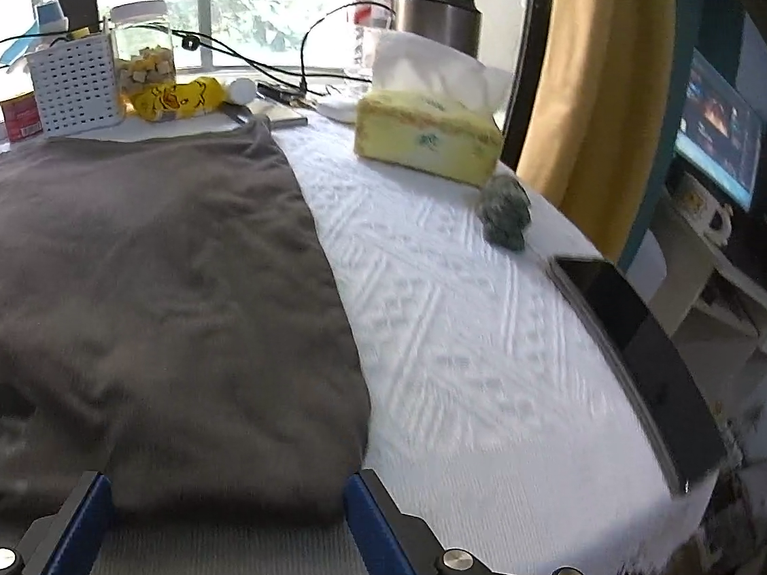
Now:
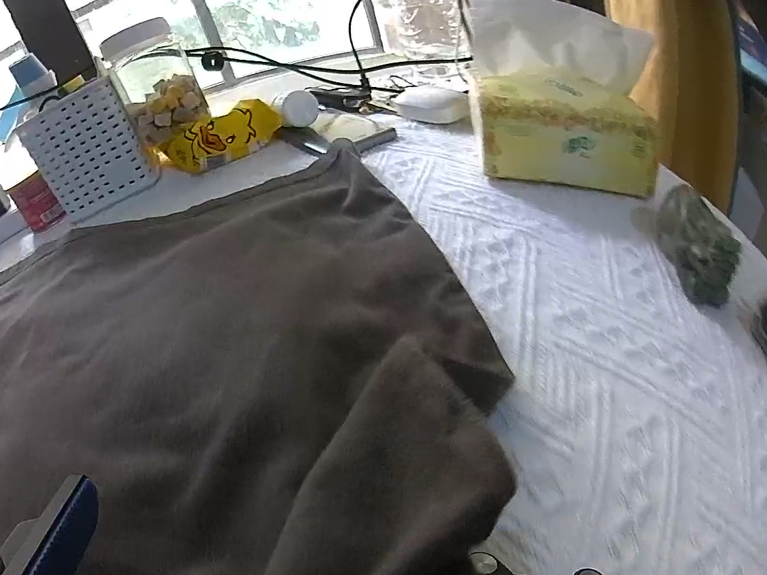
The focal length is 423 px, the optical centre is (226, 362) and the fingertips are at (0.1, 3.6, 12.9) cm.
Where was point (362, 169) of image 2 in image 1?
[267, 135]
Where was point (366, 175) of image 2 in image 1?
[268, 138]
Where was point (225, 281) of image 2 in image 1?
[150, 173]
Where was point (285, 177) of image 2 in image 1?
[214, 132]
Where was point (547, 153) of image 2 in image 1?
[402, 143]
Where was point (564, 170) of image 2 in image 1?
[415, 157]
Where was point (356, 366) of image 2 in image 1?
[221, 217]
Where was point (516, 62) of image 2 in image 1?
[400, 82]
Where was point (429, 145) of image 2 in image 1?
[327, 133]
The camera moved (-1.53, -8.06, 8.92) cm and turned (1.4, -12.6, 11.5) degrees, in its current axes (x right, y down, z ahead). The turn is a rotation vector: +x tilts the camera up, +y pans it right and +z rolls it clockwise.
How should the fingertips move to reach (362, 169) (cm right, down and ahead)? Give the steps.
In image 1: (267, 135)
Lens distortion: too large to triangulate
Depth: about 22.1 cm
Right of the camera: about 8.0 cm
Down from the camera: about -11.4 cm
Offset = (right, down, depth) - fingertips = (8.0, -11.4, 22.1) - (0.1, 3.6, 12.9) = (7.9, -15.0, 9.2) cm
Between the fingers? no
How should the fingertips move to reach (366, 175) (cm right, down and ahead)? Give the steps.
In image 1: (268, 138)
Lens distortion: too large to triangulate
Depth: about 21.8 cm
Right of the camera: about 8.1 cm
Down from the camera: about -10.9 cm
Offset = (right, down, depth) - fingertips = (8.1, -10.9, 21.8) - (0.1, 3.6, 12.9) = (8.0, -14.5, 8.9) cm
Between the fingers? no
